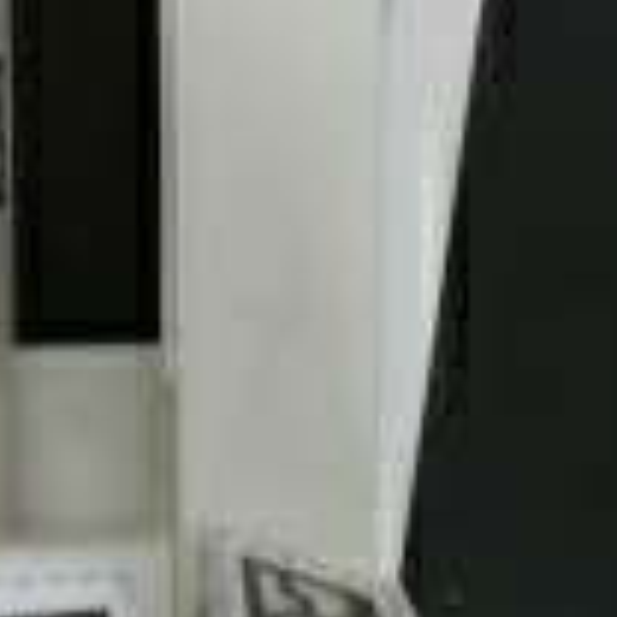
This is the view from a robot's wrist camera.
Q1. What depth would a depth sensor at the camera report for the surface at (400, 501) (metres)?
A1. 0.21 m

Q2. please estimate depth for the surface at (554, 305)
(Unit: metres)
A2. 0.25 m

Q3. Does the camera see the surface at (465, 151) from a shorter distance than the surface at (323, 447)? Yes or no?
A3. no

Q4. The surface at (38, 299) vs the surface at (32, 566): is the first one nearer the camera? Yes or no?
A4. no

Q5. Looking at this photo, what's the depth of the surface at (436, 477) (metres)?
A5. 0.25 m

